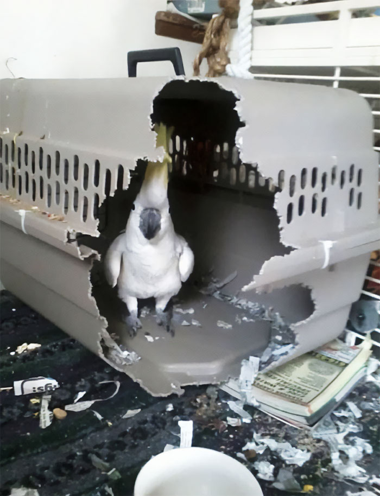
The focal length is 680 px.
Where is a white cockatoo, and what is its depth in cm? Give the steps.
Pixel: (150, 246)
Edge pixels: (132, 335), (162, 124)
Apparent span = √((162 − 132)² + (335 − 124)²) = 213 px
True span ≈ 40.9 cm
Distance from the camera = focal length × true span / apparent span = 680 × 40.9 / 213 = 130.6 cm
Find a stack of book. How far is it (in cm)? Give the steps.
Pixel: (310, 382)
Edge pixels: (237, 396), (369, 355)
Apparent span = √((369 − 237)² + (396 − 355)²) = 138 px
True span ≈ 25.2 cm
Distance from the camera = focal length × true span / apparent span = 680 × 25.2 / 138 = 124.2 cm
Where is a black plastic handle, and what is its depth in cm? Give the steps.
Pixel: (154, 58)
Edge pixels: (127, 60), (181, 58)
Apparent span = √((181 − 127)² + (60 − 58)²) = 54 px
True span ≈ 10.0 cm
Distance from the camera = focal length × true span / apparent span = 680 × 10.0 / 54 = 125.9 cm
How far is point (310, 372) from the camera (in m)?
1.270
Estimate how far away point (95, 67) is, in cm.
159.4
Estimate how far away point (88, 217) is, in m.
1.123
